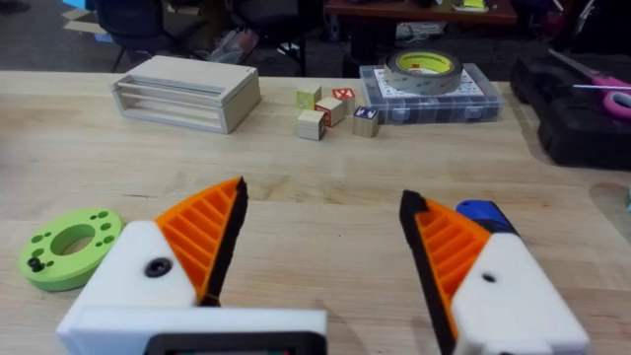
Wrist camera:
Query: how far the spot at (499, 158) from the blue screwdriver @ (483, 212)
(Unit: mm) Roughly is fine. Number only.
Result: 151
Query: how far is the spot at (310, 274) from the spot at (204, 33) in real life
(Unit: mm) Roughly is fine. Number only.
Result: 2775
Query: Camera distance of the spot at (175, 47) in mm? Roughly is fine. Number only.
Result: 2072
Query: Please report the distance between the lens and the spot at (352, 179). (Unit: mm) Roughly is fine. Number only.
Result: 431
